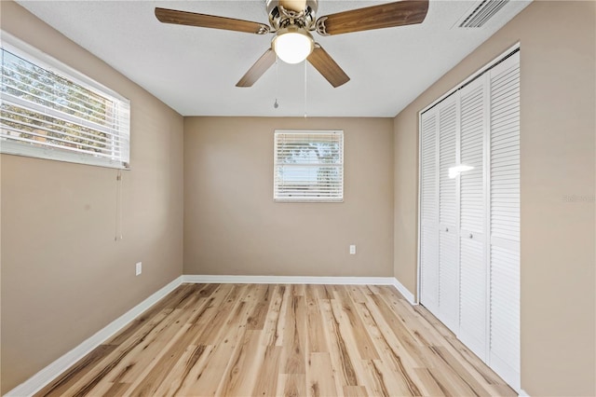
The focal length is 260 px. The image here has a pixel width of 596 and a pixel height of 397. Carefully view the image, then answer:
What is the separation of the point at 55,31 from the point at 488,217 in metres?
3.37

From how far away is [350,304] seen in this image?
3.03m

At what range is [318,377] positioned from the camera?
5.93 feet

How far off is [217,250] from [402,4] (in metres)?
3.46

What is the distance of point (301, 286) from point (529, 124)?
2.96 m

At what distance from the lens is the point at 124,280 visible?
2.53 meters

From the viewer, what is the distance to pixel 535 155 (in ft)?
4.98

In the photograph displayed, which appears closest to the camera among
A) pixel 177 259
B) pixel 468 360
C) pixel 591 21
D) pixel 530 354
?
pixel 591 21

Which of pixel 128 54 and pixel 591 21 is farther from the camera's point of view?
pixel 128 54

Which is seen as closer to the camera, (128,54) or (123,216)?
(128,54)

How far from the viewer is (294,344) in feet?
7.24

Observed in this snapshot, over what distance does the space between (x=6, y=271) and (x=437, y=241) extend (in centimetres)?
336

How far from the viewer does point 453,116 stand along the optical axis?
239 centimetres

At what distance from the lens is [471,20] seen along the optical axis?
1675 mm

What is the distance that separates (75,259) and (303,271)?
256cm

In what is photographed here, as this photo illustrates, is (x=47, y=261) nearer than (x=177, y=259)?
Yes

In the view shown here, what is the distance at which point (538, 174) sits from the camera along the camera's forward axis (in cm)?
150

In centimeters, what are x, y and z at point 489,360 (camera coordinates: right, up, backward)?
(142, -119, -192)

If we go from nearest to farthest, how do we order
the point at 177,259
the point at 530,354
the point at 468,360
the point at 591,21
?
the point at 591,21 < the point at 530,354 < the point at 468,360 < the point at 177,259

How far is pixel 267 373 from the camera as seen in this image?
1854 millimetres

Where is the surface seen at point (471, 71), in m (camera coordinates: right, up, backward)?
(1.40, 1.02, -2.08)

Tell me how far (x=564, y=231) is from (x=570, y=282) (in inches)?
10.3

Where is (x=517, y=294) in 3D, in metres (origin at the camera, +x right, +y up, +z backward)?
(1.42, -0.62, -1.68)
